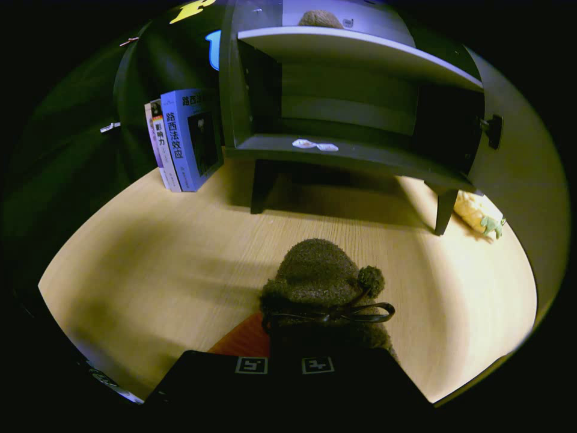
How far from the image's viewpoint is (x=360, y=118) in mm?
392

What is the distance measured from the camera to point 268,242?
256 mm

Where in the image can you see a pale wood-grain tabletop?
(150,258)

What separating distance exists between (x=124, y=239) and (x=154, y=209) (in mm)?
91

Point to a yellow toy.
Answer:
[478,213]

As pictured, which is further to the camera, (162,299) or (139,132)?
(139,132)

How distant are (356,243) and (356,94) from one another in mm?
382

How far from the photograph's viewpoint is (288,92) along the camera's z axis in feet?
1.23

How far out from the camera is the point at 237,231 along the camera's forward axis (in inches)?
10.67

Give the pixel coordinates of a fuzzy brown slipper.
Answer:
[321,288]

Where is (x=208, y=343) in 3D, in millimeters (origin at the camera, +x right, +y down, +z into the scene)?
(-80, 144, 145)

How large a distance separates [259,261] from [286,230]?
0.07 metres

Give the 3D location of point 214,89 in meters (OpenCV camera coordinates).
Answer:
(-0.168, -0.338, 0.337)

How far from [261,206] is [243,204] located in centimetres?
4.1

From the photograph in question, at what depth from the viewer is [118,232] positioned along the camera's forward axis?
0.863 feet

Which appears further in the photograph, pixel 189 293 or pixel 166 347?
pixel 189 293

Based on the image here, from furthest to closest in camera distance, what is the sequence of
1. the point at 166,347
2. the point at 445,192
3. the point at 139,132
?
the point at 139,132, the point at 445,192, the point at 166,347

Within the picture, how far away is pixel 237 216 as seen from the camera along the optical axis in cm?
29.7

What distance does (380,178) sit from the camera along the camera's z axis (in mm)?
404

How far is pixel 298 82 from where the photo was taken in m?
0.35

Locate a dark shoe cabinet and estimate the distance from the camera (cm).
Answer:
(354,96), 35.5 cm
